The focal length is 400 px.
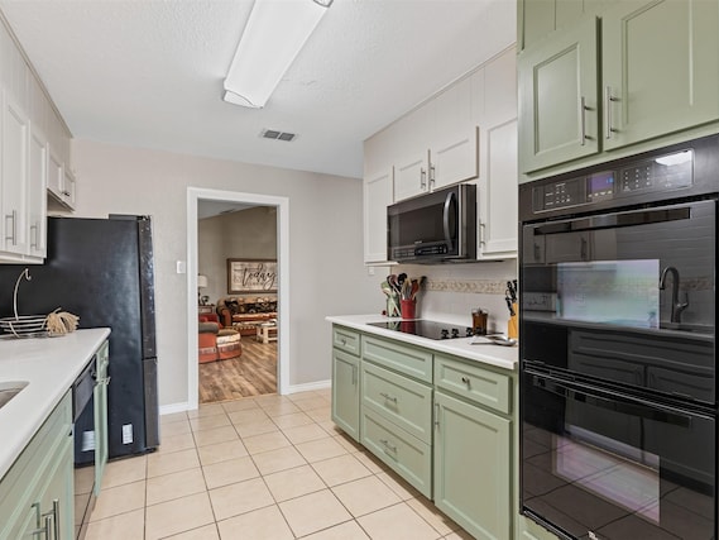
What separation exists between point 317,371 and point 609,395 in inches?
137

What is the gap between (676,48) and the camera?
1064 millimetres

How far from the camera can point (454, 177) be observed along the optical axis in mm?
2370

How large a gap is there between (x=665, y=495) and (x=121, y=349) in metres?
2.88

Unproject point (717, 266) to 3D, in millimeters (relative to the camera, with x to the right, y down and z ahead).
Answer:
(860, -9, 985)

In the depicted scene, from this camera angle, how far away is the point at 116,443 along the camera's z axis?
8.78 ft

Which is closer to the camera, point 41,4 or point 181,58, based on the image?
point 41,4

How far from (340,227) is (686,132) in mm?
3640

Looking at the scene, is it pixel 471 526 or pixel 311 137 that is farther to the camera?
pixel 311 137

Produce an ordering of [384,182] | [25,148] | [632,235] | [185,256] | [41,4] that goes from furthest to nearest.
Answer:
1. [185,256]
2. [384,182]
3. [25,148]
4. [41,4]
5. [632,235]

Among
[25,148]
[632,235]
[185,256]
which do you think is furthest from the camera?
[185,256]

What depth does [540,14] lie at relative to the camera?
145cm

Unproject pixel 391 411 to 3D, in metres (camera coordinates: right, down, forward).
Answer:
(0.19, 0.84, 2.41)

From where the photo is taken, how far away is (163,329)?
363 cm

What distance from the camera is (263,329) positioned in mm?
7104

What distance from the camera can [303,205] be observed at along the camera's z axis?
4.32 meters

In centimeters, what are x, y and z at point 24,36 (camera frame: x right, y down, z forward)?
(-158, -110, 188)

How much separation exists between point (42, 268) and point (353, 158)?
2617 mm

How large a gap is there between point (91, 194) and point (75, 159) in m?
0.30

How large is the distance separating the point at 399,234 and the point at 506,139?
3.10 ft

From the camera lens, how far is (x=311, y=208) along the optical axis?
14.3 feet

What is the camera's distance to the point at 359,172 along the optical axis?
4.43 m
